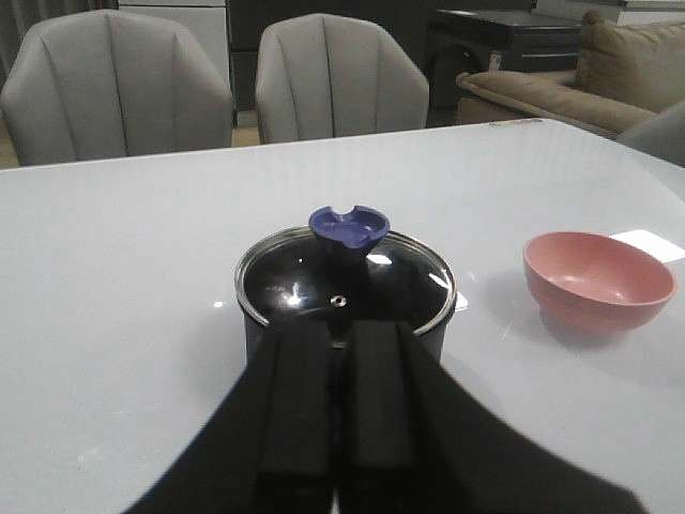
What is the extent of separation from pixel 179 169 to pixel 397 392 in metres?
0.79

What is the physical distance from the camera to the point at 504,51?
2.04 metres

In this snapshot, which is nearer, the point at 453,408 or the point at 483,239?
the point at 453,408

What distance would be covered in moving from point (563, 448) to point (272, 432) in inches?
14.49

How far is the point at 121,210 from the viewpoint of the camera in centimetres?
69.2

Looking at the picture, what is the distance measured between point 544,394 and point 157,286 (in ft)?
1.24

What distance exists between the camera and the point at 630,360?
467 millimetres

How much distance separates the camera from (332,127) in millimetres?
1465

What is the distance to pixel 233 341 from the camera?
470 millimetres

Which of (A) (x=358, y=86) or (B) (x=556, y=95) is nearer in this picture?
(A) (x=358, y=86)

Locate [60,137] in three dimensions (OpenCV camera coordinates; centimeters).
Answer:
(-64.0, -21.6, 119.7)

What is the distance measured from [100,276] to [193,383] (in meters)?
0.20

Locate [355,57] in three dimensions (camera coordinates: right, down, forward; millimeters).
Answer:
(34, -477, 1428)

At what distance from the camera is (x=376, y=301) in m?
0.37

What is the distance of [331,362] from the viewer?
101 millimetres

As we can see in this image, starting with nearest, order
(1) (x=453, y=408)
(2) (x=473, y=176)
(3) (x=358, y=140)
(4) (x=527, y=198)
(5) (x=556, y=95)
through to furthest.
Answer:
(1) (x=453, y=408) < (4) (x=527, y=198) < (2) (x=473, y=176) < (3) (x=358, y=140) < (5) (x=556, y=95)

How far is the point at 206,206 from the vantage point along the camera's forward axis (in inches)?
28.13

